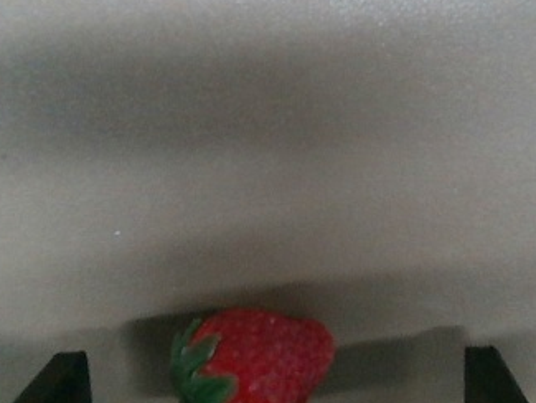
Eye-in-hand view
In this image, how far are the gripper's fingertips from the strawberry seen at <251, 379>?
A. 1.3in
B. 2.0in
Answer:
A. 1.3in
